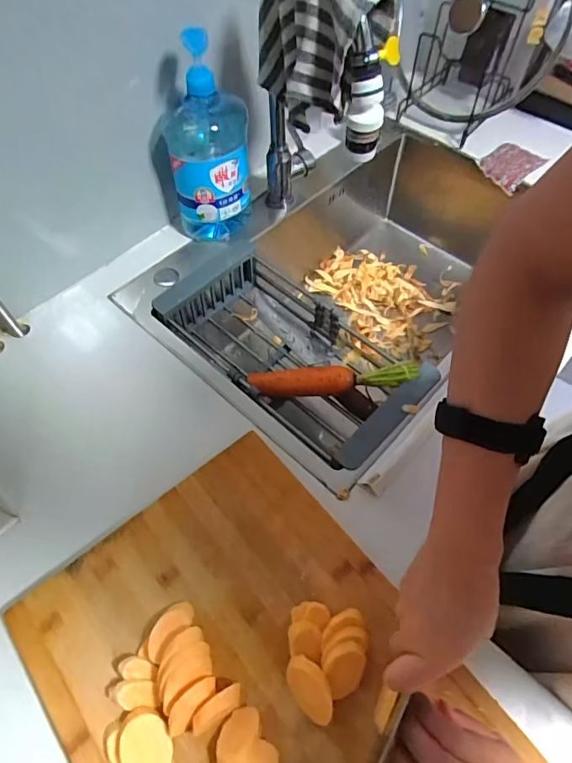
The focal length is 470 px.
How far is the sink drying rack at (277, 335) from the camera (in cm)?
68.8
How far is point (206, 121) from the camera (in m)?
0.624
